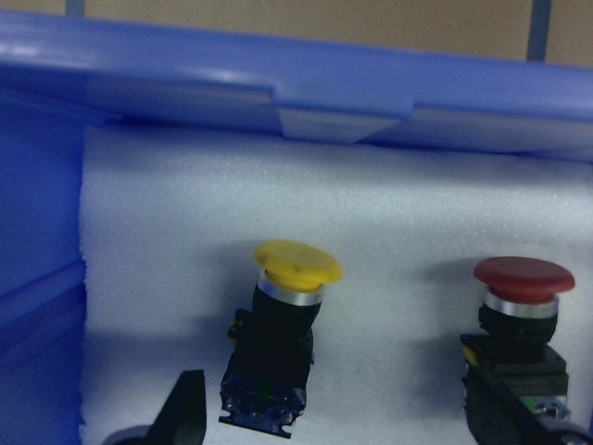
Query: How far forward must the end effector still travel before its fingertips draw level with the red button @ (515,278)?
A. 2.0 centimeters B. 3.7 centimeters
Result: A
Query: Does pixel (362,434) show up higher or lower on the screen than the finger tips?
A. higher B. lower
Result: B
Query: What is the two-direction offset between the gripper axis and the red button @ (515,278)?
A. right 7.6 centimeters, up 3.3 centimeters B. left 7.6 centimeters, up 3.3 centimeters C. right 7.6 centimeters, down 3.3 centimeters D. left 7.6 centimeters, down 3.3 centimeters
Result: A
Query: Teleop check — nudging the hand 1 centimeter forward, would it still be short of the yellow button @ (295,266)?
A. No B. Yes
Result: B
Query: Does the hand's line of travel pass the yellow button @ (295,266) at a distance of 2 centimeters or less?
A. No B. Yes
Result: A
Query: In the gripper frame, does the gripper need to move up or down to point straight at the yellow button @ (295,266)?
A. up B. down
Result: A
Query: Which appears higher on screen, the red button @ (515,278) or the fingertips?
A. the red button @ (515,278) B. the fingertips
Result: A
